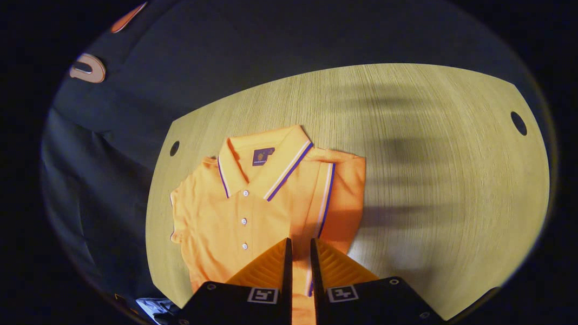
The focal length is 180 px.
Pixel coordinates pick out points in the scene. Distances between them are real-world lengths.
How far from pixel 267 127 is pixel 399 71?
268mm

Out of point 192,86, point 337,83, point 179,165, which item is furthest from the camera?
point 179,165

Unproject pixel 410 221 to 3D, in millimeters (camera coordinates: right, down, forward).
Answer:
(138, 76, 152)

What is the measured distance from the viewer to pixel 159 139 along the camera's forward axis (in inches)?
25.04

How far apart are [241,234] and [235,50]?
35.2cm

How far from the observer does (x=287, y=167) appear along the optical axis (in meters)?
0.23

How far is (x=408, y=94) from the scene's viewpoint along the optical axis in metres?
0.20

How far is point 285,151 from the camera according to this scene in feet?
0.80

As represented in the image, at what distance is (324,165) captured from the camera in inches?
8.14

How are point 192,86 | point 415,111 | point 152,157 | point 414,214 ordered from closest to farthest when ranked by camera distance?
point 414,214, point 415,111, point 192,86, point 152,157

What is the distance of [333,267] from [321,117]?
0.753ft

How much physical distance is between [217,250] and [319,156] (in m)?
0.24

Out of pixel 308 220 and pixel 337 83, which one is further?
pixel 337 83

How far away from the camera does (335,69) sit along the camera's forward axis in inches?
11.03

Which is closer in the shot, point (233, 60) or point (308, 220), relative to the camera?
point (308, 220)

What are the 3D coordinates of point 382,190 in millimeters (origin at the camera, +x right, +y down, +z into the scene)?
(110, 37, 181)

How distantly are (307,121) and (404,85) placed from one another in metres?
0.18

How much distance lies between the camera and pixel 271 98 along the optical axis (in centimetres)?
32.3

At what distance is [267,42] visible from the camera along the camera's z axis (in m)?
0.22

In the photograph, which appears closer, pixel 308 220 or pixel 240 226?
pixel 308 220

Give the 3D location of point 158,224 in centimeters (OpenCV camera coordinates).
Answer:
(-37.7, 19.5, 36.6)

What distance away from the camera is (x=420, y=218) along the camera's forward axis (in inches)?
5.82

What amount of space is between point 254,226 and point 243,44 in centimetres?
33.4
